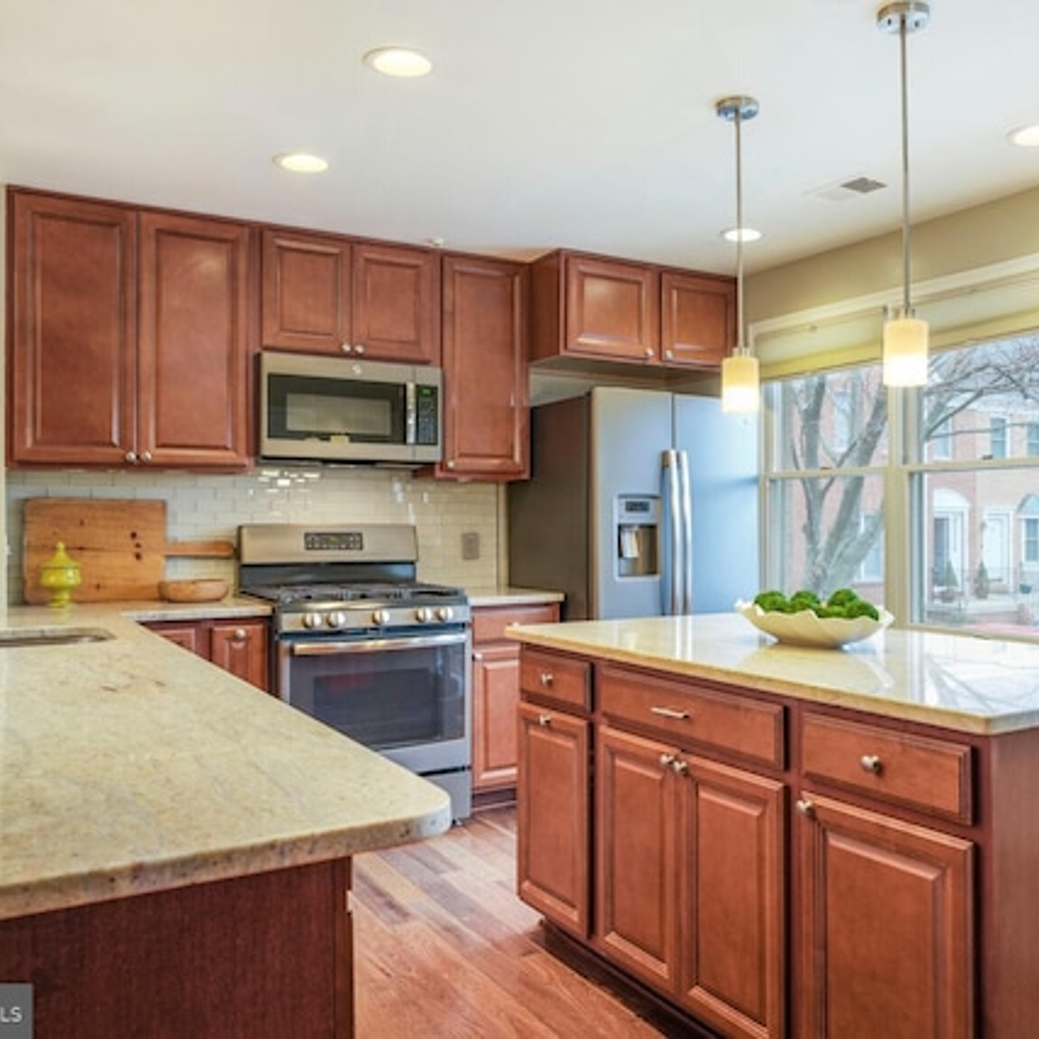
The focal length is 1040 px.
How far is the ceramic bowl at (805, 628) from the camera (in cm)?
250.1
